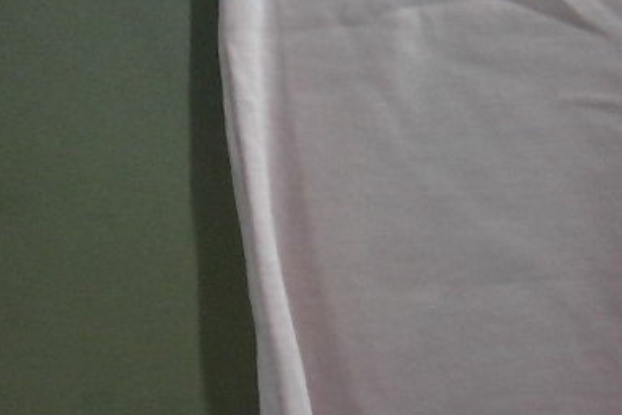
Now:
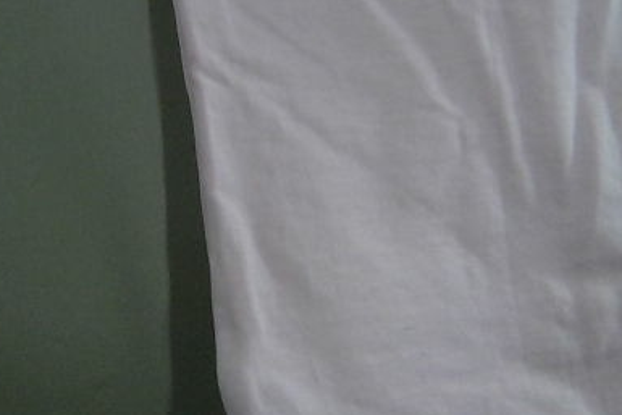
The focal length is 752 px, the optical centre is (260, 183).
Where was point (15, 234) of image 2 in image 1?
out of view
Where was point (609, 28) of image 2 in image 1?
out of view
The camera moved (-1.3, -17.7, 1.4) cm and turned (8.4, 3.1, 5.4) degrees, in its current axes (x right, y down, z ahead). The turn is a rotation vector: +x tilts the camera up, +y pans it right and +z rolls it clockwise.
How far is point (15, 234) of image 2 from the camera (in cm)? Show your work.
Same point in image 1: out of view, so can't triangulate
Depth ≈ 19.2 cm
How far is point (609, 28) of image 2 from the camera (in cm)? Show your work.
Same point in image 1: out of view, so can't triangulate
Depth ≈ 23.0 cm
